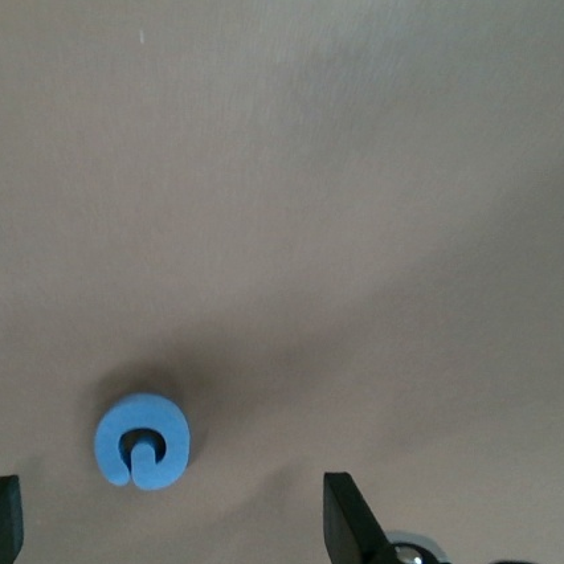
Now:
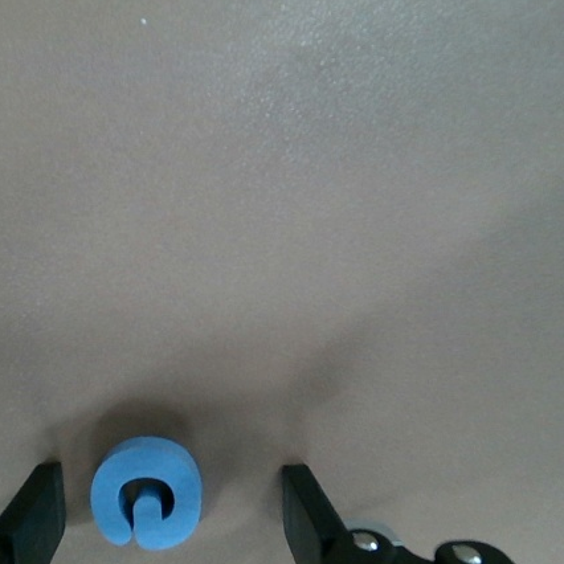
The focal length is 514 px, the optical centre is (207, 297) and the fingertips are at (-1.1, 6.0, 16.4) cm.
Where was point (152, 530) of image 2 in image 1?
[148, 472]
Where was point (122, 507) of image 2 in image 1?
[121, 453]
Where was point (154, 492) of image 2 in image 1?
[149, 440]
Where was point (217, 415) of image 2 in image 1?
[208, 375]
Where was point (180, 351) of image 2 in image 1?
[174, 321]
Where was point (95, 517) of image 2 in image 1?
[98, 462]
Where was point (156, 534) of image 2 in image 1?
[151, 476]
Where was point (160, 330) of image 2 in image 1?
[155, 302]
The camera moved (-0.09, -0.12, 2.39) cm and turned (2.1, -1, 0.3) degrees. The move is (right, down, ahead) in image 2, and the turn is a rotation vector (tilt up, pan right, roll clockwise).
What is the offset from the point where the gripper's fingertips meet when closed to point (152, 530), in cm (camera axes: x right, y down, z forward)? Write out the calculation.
Match in image 1: (148, 472)
Lens distortion: small
With the camera's turn undone = (148, 472) rotated by (-2.1, 1, -0.3) degrees = (157, 493)
Shift in y = 493 - 530 = -37 px
Pixels from centre = 493 - 297 = 196 px
Depth = (focal length · move down - pixels from centre · move ahead) / shift = (514 · (-0.12) - 196 · 2.39) / (-37) = (-61.68 - 468.44) / (-37) = -530.12 / (-37) = 14.3 cm
Right of the camera = (x - centre x) · depth / focal length = (152 - 207) · 14.3 / 514 = -1.5 cm
Down from the camera = (y - centre y) · depth / focal length = (530 - 297) · 14.3 / 514 = 6.5 cm
From the fingertips = (right, down, depth) - fingertips = (-1.5, 6.5, 14.3) - (-1.1, 6.0, 16.4) = (-0.4, 0.5, -2.1) cm
Is that point where the fingertips would close? yes
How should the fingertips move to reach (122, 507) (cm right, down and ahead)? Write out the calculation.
Match in image 1: (121, 453)
Lens distortion: small
With the camera's turn undone = (121, 453) rotated by (-2.1, 1, -0.3) degrees = (130, 474)
Shift in y = 474 - 507 = -33 px
Pixels from centre = 474 - 297 = 177 px
Depth = (focal length · move down - pixels from centre · move ahead) / shift = (514 · (-0.12) - 177 · 2.39) / (-33) = (-61.68 - 423.03) / (-33) = -484.71 / (-33) = 14.7 cm
Right of the camera = (x - centre x) · depth / focal length = (122 - 207) · 14.7 / 514 = -2.4 cm
Down from the camera = (y - centre y) · depth / focal length = (507 - 297) · 14.7 / 514 = 6.0 cm
From the fingertips = (right, down, depth) - fingertips = (-2.4, 6.0, 14.7) - (-1.1, 6.0, 16.4) = (-1.3, 0.0, -1.7) cm
Is that point where the fingertips would close? yes
